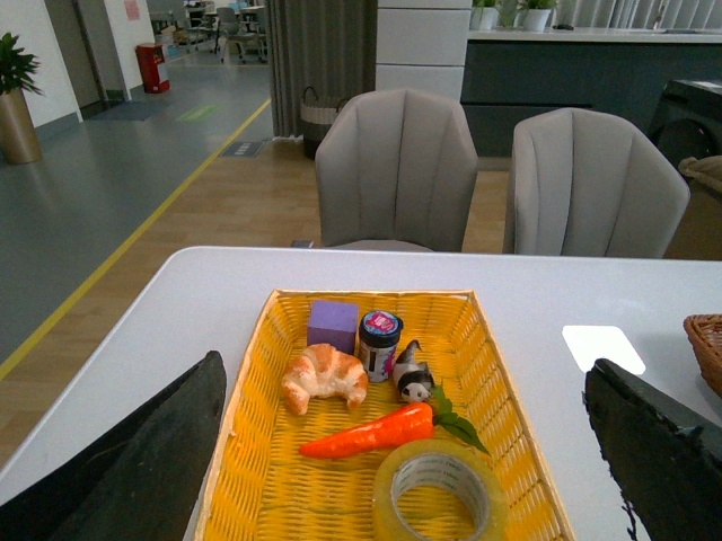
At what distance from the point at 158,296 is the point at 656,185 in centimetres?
115.0

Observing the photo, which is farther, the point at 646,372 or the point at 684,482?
the point at 646,372

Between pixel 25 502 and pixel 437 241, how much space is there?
1.28m

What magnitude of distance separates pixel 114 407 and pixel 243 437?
0.20m

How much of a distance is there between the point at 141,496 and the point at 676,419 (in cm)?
8.9

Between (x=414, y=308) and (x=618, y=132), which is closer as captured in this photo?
(x=414, y=308)

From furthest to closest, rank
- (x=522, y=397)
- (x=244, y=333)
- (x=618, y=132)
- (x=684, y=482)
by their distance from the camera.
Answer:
(x=618, y=132) → (x=244, y=333) → (x=522, y=397) → (x=684, y=482)

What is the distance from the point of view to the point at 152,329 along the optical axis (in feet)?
2.12

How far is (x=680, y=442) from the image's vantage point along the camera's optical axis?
0.07 metres

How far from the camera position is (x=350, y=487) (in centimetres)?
42.8

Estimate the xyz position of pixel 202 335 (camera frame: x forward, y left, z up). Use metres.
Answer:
(0.636, 0.223, -0.084)

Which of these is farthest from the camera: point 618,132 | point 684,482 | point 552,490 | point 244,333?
point 618,132

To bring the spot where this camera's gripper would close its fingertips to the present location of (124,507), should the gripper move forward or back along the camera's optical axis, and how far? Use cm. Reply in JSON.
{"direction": "back", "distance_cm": 3.6}

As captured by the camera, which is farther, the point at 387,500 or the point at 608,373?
the point at 387,500

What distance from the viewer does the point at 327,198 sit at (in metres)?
1.28

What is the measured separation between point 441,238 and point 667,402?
122.7cm

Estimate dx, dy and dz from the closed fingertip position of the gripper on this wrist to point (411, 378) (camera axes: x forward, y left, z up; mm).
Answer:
(406, -49, -94)

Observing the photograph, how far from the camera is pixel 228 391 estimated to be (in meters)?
0.54

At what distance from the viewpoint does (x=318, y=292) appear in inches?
23.83

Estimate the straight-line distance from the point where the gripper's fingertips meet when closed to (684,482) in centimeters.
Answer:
5.4

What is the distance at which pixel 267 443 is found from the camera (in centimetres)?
45.7

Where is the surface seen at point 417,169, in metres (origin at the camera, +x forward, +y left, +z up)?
(1.242, -0.159, 0.294)

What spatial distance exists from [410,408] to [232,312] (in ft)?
1.10

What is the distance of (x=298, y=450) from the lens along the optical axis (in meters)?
0.45

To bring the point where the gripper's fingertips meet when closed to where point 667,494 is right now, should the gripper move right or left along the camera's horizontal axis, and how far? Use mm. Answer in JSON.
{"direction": "right", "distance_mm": 44}

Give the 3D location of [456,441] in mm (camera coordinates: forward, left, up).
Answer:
(476, -102, -175)

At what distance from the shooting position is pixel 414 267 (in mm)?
806
